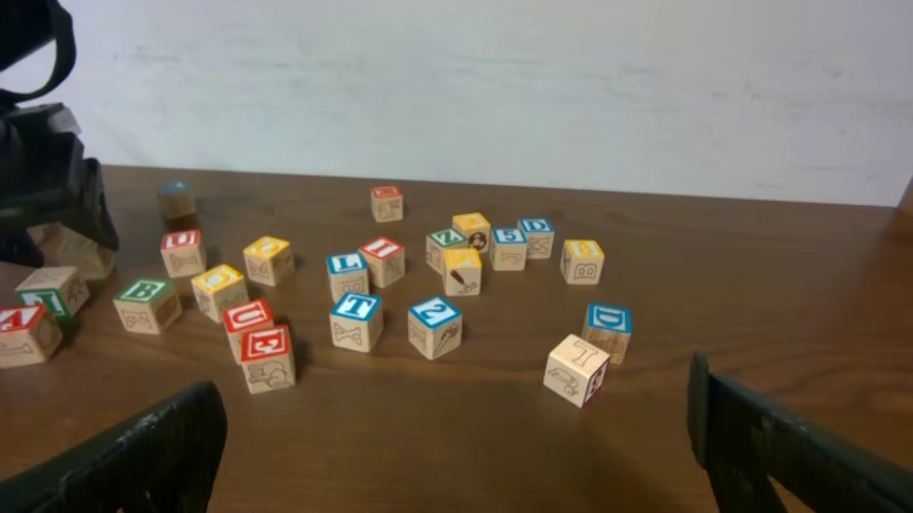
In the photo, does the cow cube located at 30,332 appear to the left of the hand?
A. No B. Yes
B
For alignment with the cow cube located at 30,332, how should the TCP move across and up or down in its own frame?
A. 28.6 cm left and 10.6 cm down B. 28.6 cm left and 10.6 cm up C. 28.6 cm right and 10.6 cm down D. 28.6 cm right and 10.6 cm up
A
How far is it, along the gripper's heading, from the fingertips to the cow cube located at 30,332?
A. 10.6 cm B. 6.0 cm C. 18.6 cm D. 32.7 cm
C
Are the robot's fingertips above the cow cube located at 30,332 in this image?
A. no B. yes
A
